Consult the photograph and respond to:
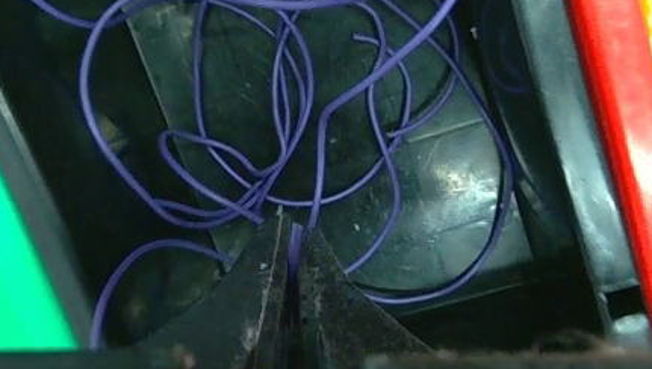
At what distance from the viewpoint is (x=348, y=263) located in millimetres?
219

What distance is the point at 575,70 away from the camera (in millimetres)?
120

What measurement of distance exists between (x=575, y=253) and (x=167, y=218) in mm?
105

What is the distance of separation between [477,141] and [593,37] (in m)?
0.09

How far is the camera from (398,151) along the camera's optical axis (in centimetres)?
20.5

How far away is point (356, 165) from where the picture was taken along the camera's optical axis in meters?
0.21

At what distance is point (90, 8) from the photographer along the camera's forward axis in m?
0.18

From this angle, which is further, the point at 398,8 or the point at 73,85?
the point at 398,8

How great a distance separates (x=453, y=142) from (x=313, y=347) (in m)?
0.13

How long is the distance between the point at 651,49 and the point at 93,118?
0.398ft

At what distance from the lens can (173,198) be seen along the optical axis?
195 millimetres

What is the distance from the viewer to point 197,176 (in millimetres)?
212

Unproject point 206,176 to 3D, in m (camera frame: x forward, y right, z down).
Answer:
(0.212, -0.039, -0.003)

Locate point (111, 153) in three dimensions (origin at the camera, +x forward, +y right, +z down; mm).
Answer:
(160, -53, -8)

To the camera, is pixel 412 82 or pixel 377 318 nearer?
pixel 377 318

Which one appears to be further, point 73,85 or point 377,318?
point 73,85

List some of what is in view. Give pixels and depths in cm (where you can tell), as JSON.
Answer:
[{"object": "black bin", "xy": [540, 17], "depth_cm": 11.7}, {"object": "purple cable", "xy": [307, 93]}]

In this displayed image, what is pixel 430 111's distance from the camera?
7.91 inches
